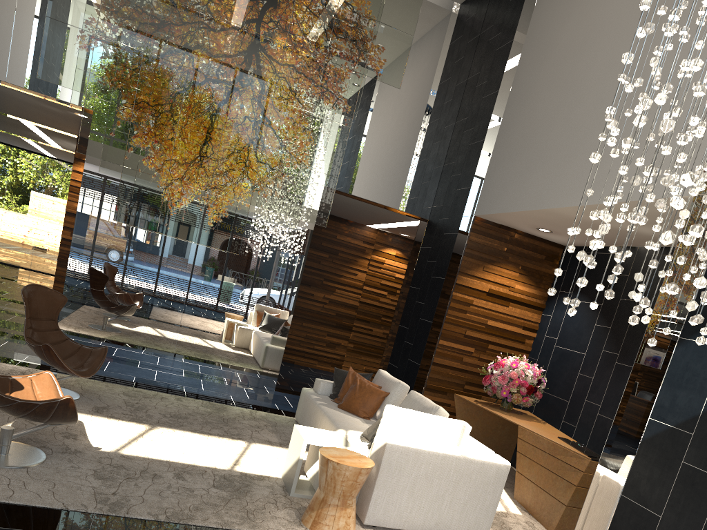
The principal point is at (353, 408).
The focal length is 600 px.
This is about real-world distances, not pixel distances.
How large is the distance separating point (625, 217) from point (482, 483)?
2.49 metres

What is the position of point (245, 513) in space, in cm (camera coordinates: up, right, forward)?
(-71, -72, 399)

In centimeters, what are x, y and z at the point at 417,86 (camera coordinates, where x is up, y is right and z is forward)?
(418, 83, 773)

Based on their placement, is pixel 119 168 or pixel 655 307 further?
pixel 119 168

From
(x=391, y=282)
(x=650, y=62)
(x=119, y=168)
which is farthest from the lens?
(x=391, y=282)

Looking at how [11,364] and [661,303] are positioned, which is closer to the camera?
[661,303]

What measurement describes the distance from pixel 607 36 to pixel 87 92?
16.3ft

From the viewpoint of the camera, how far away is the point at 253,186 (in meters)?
6.64

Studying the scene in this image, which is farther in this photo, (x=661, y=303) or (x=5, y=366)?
(x=5, y=366)

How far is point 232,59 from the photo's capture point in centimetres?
626

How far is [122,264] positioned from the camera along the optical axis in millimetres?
7320

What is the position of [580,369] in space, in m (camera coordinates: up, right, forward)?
(0.43, 2.54, 6.68)

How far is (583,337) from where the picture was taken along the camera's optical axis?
674 centimetres

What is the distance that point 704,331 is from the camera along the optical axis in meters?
2.69

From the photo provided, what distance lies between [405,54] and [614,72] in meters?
2.61

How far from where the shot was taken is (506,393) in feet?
21.6

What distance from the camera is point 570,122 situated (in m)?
5.50

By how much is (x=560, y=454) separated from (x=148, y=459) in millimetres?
3605

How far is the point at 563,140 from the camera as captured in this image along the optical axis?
555cm

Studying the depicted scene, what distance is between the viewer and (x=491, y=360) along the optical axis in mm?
7500

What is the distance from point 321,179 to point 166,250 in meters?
2.15

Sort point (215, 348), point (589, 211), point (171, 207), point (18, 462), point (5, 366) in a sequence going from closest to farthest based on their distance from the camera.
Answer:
1. point (18, 462)
2. point (589, 211)
3. point (5, 366)
4. point (171, 207)
5. point (215, 348)

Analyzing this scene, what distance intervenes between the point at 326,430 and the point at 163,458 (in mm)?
1284
